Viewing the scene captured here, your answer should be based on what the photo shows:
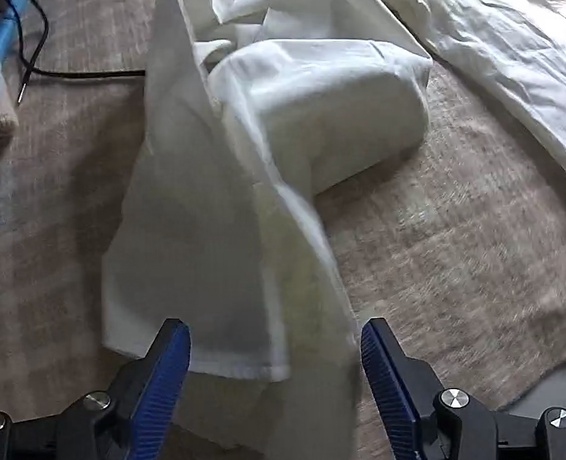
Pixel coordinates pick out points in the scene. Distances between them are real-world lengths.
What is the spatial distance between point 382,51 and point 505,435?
179 mm

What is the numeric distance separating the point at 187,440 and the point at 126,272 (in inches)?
3.15

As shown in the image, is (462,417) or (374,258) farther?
(374,258)

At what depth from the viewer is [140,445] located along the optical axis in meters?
0.069

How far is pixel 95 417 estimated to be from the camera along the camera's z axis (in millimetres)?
66

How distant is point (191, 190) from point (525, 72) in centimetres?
24.1

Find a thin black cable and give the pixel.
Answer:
[79,75]

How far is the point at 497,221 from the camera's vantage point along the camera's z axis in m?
0.179

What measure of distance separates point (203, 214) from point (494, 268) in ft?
0.469

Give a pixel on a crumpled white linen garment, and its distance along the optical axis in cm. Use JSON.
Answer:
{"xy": [245, 179], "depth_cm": 13.5}

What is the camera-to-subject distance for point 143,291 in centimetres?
15.4

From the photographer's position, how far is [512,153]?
0.196 m

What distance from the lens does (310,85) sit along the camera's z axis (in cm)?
15.9

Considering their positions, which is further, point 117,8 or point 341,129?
point 117,8

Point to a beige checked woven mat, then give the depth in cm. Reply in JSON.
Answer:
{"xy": [435, 253], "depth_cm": 17.4}

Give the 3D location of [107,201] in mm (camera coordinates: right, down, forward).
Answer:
(-93, -15, 184)

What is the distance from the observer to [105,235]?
0.178 meters

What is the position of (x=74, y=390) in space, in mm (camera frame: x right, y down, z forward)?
(-98, 77, 147)

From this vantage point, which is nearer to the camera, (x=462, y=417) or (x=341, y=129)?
(x=462, y=417)

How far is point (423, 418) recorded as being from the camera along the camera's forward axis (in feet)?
0.230
